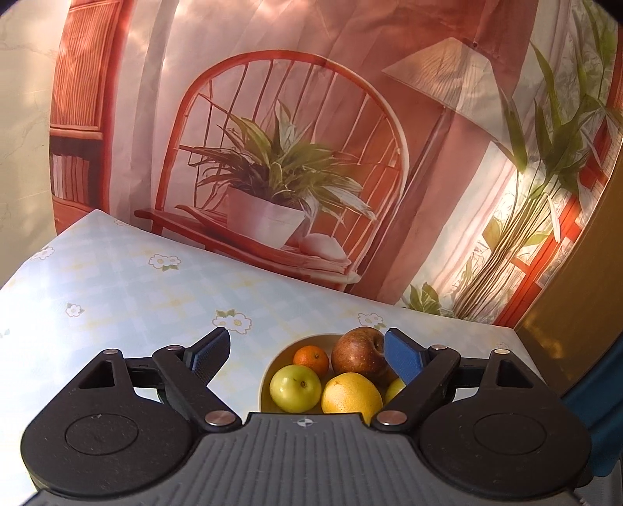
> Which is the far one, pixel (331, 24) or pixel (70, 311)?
Pixel (331, 24)
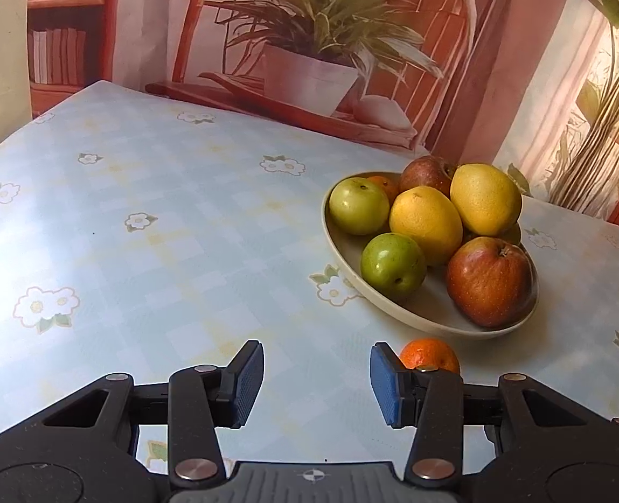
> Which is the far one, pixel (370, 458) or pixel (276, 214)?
Pixel (276, 214)
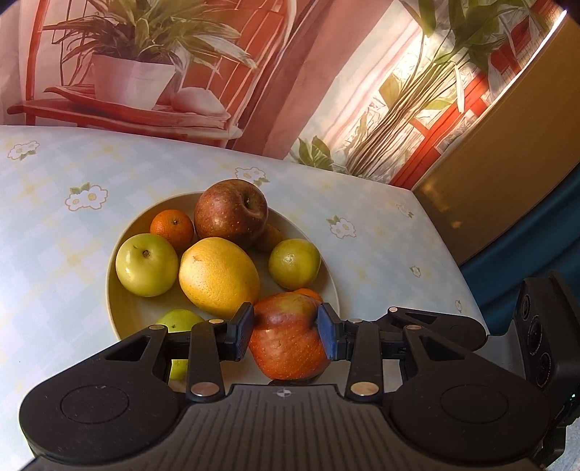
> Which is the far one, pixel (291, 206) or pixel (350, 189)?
Pixel (350, 189)
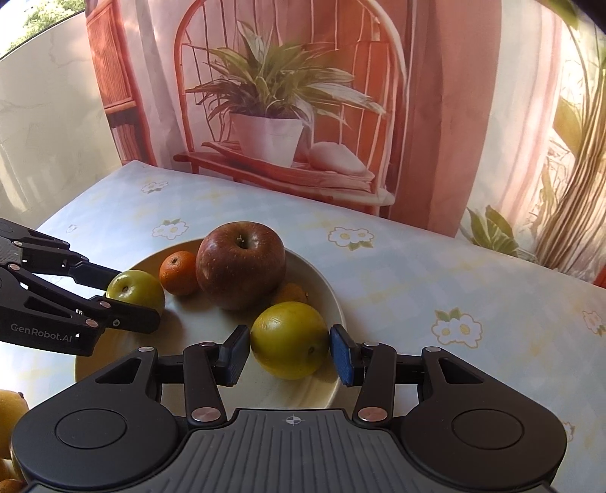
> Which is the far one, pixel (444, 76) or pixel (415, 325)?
Pixel (444, 76)
